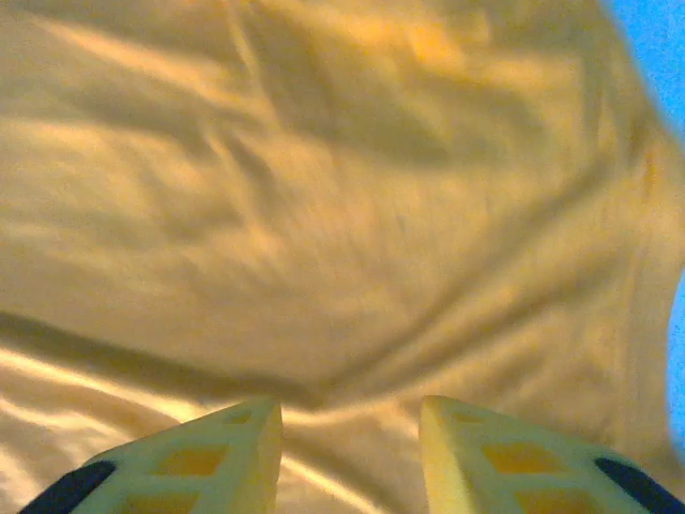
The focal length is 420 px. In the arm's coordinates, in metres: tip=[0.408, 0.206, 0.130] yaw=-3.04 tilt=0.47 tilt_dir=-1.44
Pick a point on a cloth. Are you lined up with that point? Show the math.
Cloth: pixel (321, 214)
Where the gripper would land: (353, 333)
Gap right in the image ≈ -0.015 m
Gap up in the image ≈ 0.059 m
Image right, in the arm's axes = (cos(yaw), sin(yaw)) = (cos(-3.04), sin(-3.04)) = (-0.995, -0.101)
Image up, in the arm's axes = (-sin(yaw), cos(yaw)) = (0.101, -0.995)
Move = gap right × image right + gap up × image up = -0.015 × (-0.995, -0.101) + 0.059 × (0.101, -0.995) = (0.021, -0.057) m
Goal = tip + move = (0.408, 0.206) + (0.021, -0.057) = (0.429, 0.149) m
Distance to move = √(0.021² + (-0.057)²) = 0.061 m
Lined up (within 0.02 m)? 0.061 ≥ 0.02, so no
